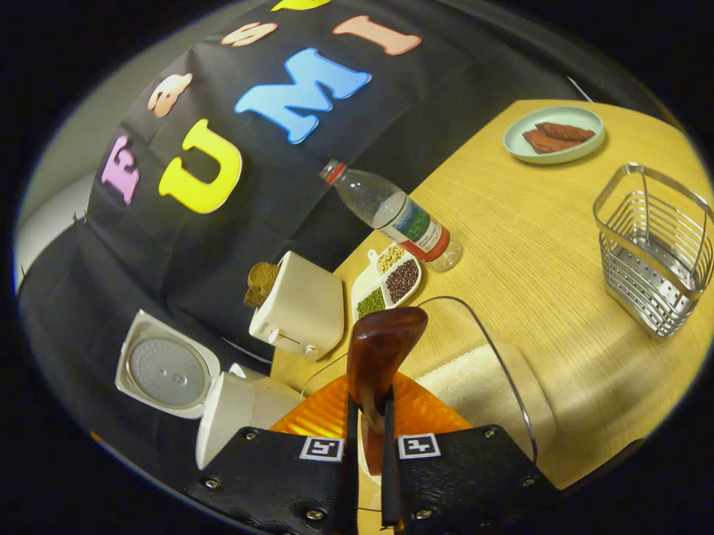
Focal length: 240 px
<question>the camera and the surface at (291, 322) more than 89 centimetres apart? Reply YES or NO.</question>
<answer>NO</answer>
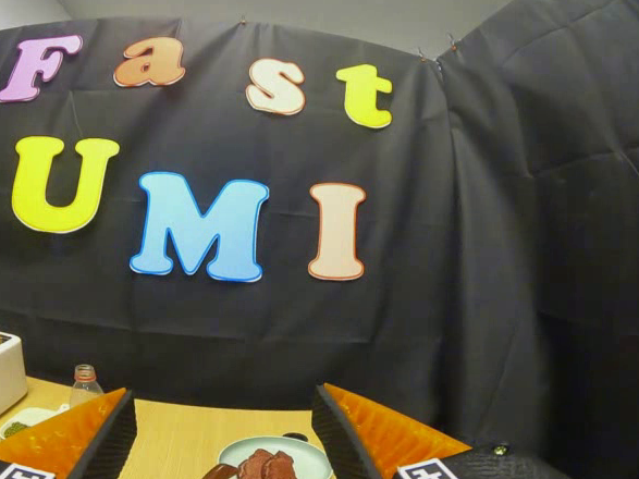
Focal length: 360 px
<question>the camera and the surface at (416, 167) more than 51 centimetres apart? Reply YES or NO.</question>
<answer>YES</answer>
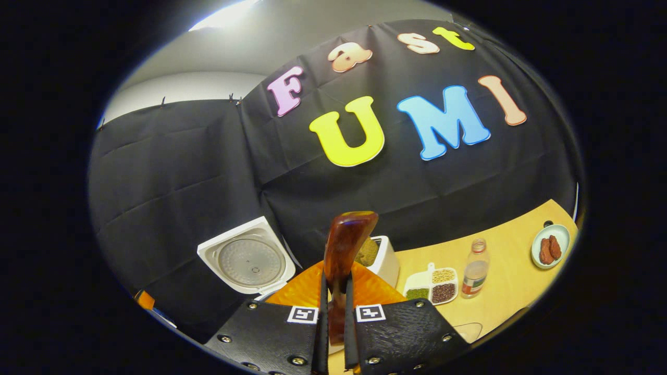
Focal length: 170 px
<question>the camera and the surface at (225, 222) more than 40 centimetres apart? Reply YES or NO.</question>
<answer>YES</answer>
